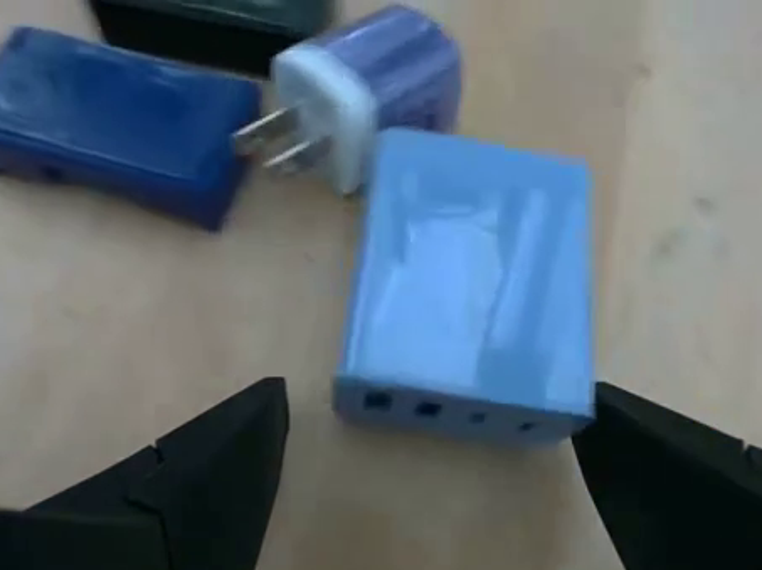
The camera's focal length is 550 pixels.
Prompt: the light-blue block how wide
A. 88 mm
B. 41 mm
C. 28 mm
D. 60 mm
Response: B

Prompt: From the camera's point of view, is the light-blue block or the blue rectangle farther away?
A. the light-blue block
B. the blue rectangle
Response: B

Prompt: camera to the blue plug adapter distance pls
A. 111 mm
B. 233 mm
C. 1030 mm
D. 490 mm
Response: A

